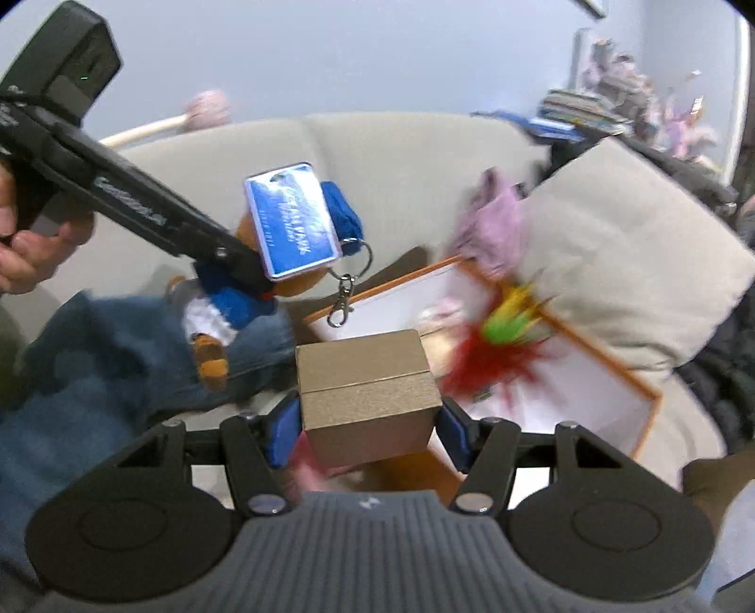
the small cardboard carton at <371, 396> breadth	5 cm
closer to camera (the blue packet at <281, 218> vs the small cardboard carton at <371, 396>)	The small cardboard carton
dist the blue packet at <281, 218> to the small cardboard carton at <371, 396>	9 cm
